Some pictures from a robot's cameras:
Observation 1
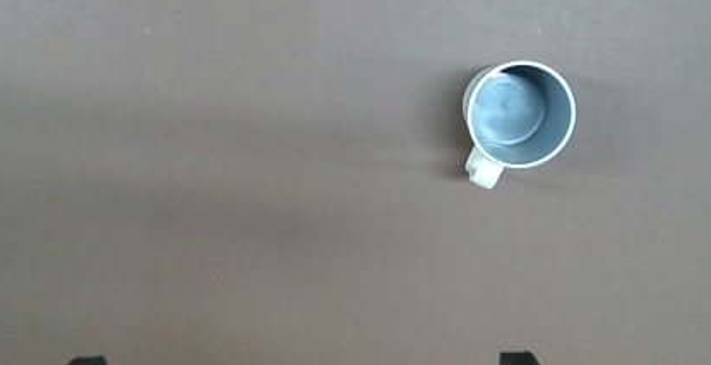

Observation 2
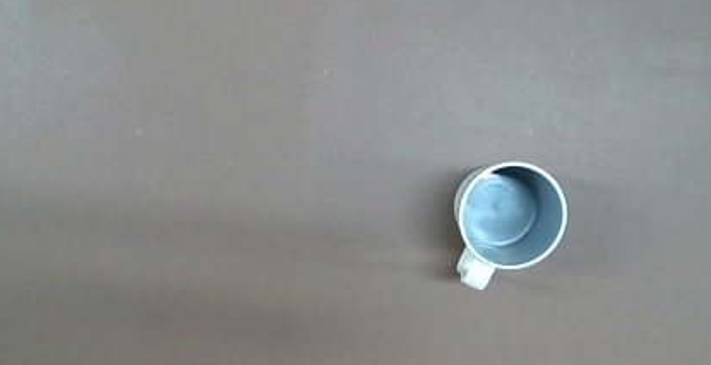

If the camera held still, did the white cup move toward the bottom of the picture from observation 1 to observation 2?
yes
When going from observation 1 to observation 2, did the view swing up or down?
up
